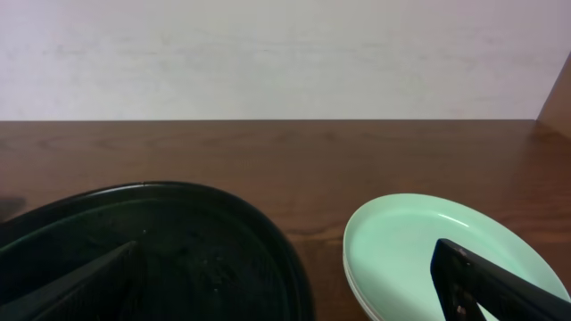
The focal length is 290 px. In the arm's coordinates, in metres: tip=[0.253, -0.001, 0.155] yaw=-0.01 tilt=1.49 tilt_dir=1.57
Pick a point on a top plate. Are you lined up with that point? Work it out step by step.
Top plate: at (397, 226)
Where the gripper would land if lowered straight down: below the image
Gap right in the image ~ 0.117 m
Gap up in the image ~ 0.170 m
Image right, in the arm's axes = (cos(yaw), sin(yaw)) = (cos(-0.01), sin(-0.01)) = (1.000, -0.010)
Image up, in the arm's axes = (-sin(yaw), cos(yaw)) = (0.010, 1.000)
Move = gap right * image right + gap up * image up = 0.117 * (1.000, -0.010) + 0.170 * (0.010, 1.000) = (0.119, 0.169) m
New position = tip + move = (0.253, -0.001) + (0.119, 0.169) = (0.372, 0.168) m
Distance to move = sqrt(0.119**2 + 0.169**2) = 0.207 m
Lined up (within 0.02 m)? 0.207 >= 0.02, so no
